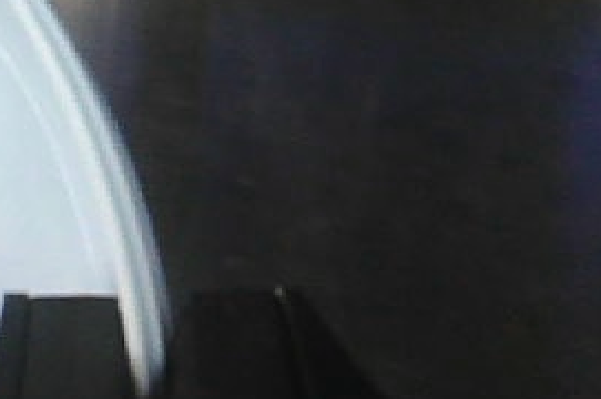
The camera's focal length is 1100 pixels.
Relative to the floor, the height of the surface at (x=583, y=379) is 0mm.
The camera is 317mm above the floor.
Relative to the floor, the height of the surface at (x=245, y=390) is 228mm.
